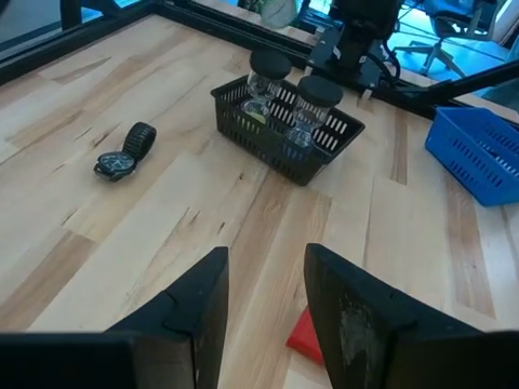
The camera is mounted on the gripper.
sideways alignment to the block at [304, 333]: right by 3.9cm
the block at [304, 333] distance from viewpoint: 26.0cm
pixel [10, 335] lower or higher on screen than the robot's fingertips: lower
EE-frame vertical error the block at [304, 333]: down by 12.8cm
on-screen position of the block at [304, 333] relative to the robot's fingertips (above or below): below
